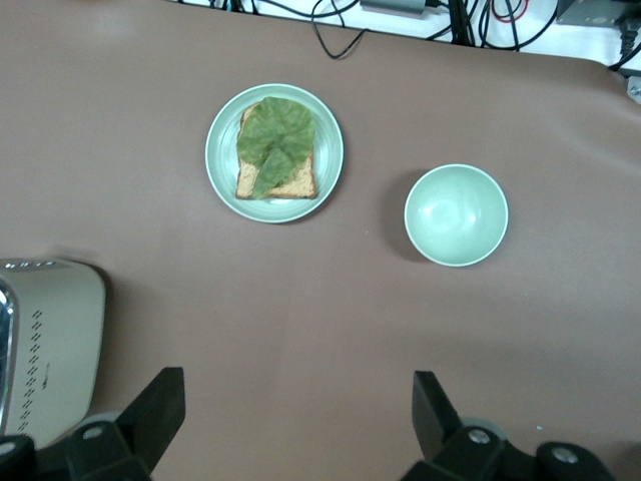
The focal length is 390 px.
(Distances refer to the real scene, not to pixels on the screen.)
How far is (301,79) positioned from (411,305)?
37.1 cm

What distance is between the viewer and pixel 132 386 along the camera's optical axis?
594 mm

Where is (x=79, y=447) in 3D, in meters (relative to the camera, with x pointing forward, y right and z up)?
(0.099, -0.063, -0.052)

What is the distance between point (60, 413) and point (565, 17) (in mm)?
887

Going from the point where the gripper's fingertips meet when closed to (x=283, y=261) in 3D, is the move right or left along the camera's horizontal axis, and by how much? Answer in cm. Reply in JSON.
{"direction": "left", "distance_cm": 4.9}

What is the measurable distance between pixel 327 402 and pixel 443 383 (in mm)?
173

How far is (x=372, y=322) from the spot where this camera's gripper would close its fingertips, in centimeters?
41.9

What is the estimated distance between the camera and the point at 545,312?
0.556m

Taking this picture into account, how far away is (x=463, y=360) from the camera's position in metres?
0.564

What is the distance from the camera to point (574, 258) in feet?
1.816

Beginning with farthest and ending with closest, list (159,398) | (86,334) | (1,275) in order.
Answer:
(86,334) > (1,275) > (159,398)

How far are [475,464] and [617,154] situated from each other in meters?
0.624

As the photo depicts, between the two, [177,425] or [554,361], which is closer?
[177,425]

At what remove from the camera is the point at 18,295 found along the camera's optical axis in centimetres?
43.0

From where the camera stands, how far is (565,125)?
1.817ft

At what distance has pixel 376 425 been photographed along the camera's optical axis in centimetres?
57.2

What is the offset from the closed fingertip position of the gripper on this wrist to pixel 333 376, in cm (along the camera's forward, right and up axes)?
(41.1, 2.4, -13.3)

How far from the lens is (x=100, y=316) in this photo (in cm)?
56.9

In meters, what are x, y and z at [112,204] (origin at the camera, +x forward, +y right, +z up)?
(0.594, -0.325, 0.061)

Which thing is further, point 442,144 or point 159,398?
point 442,144

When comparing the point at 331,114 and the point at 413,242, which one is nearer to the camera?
the point at 413,242

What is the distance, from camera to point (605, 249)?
55.1 cm

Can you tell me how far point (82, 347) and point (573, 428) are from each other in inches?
27.80

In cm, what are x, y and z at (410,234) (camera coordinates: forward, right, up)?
(51.5, 11.5, 1.3)

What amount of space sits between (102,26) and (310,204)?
42.8 centimetres

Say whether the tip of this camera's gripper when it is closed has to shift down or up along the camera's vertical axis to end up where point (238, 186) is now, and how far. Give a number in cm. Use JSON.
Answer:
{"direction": "up", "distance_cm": 14.6}

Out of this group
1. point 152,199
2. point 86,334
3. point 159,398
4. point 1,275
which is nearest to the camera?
point 159,398
